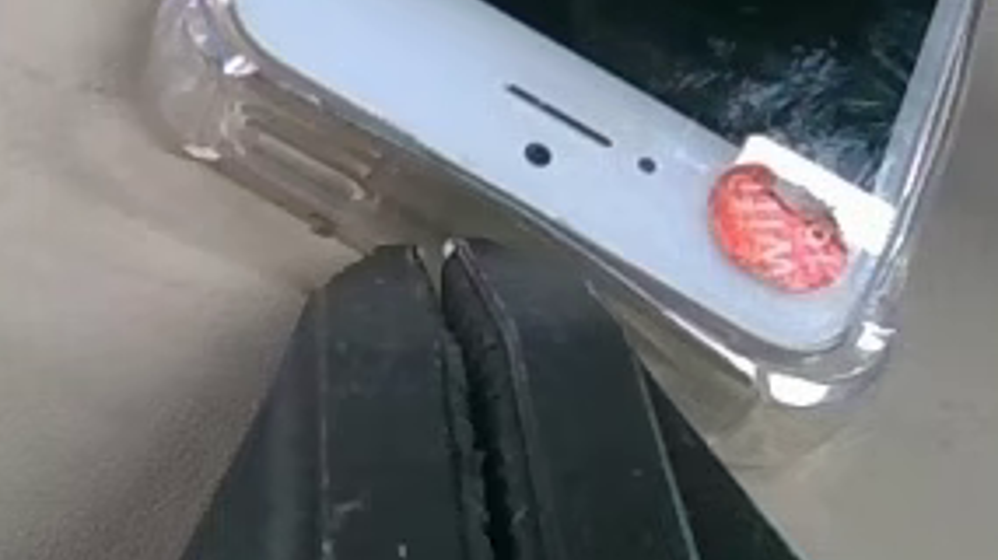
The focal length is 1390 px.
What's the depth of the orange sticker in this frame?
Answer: Roughly 108 millimetres
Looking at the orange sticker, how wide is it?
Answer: Roughly 12 millimetres
